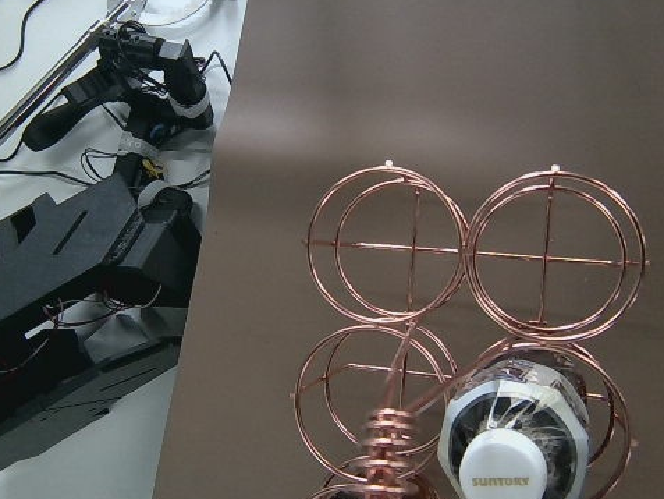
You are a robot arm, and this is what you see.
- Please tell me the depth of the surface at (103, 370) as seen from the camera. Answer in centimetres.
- 52.7 centimetres.
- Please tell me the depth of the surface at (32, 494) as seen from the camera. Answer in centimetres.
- 69.7 centimetres.
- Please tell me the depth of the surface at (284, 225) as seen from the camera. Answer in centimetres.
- 54.5 centimetres.
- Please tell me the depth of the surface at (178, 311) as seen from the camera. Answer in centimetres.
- 66.5 centimetres.
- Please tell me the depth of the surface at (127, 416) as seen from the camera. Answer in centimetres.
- 67.5 centimetres.
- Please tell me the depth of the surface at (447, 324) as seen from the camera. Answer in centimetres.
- 50.2 centimetres.
